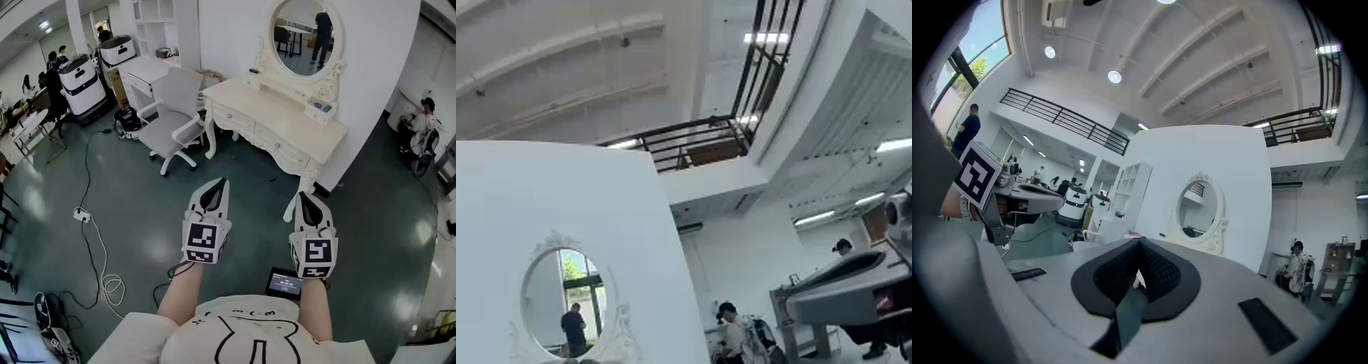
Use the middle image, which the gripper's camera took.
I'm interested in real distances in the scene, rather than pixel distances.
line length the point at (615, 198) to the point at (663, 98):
18.1 feet
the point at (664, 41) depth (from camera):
17.1 feet
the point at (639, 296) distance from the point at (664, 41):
18.3 feet
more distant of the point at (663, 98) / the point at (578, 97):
The point at (663, 98)
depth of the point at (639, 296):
3.2 feet
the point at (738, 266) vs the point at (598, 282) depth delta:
10.0 feet
